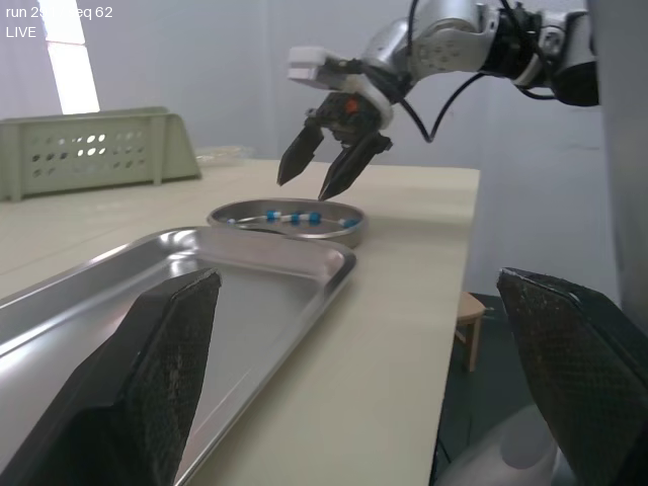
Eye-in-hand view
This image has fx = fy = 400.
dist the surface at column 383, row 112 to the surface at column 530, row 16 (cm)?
15.9
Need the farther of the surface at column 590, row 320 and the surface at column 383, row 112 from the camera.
surface at column 383, row 112
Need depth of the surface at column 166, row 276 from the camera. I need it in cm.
35.6
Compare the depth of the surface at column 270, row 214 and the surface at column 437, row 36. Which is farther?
surface at column 270, row 214
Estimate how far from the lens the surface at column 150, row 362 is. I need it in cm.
6.2
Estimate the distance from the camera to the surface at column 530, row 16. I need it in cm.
36.5
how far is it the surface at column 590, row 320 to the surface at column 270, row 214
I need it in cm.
43.3
